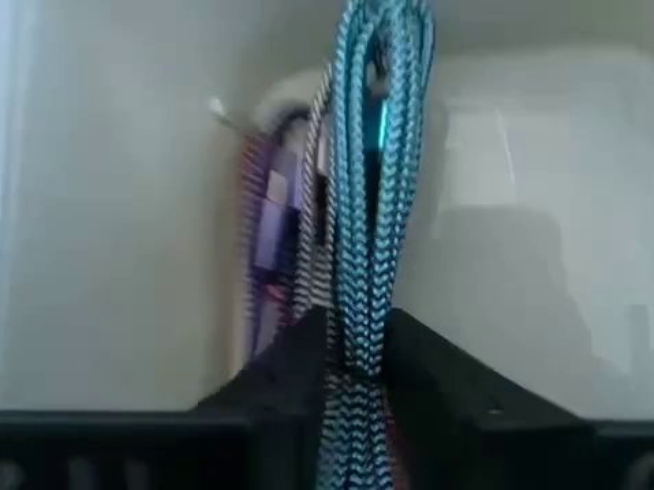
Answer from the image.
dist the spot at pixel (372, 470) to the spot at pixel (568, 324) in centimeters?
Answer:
Estimated: 6.8 cm.
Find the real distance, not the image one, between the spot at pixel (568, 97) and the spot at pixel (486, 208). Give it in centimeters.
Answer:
That's roughly 3.6 cm.
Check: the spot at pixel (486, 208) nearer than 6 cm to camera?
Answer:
No.
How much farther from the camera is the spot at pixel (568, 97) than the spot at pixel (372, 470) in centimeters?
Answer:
The gap is 3.5 cm.
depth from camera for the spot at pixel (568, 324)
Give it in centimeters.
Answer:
11.8 cm.
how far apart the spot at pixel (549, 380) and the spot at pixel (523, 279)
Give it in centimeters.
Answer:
It comes to 2.7 cm.
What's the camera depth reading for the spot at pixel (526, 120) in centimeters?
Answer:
Somewhere near 12.4 cm.
